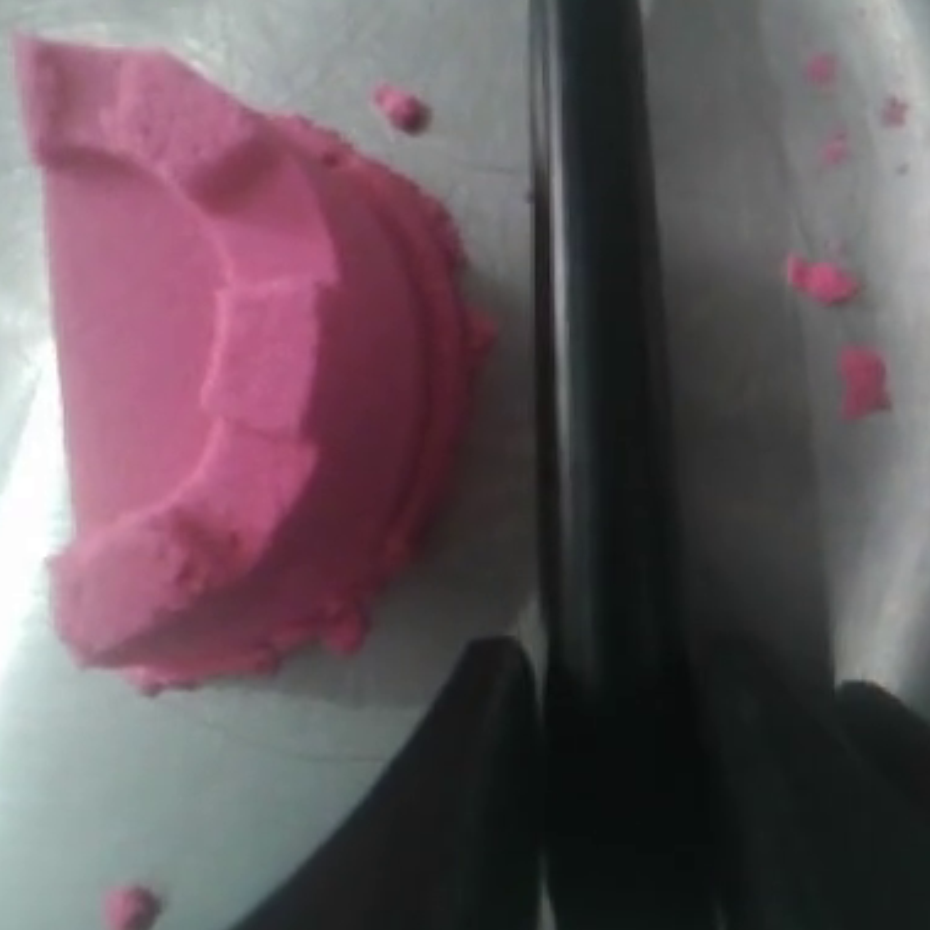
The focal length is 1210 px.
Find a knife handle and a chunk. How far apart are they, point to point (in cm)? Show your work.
Knife handle: pixel (609, 543), depth ≈ 12.2 cm
Chunk: pixel (241, 396), depth ≈ 12.0 cm
Gap across the image ≈ 3.9 cm
Depth gap = 12.2 - 12.0 = 0.2 cm
Total distance = √(gap across the image² + depth gap²) = √(3.9² + 0.2²) = 3.9 cm
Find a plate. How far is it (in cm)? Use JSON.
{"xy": [757, 457], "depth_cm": 15.2}
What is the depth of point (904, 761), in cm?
14.1
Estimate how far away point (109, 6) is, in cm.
16.9
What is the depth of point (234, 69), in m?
0.166
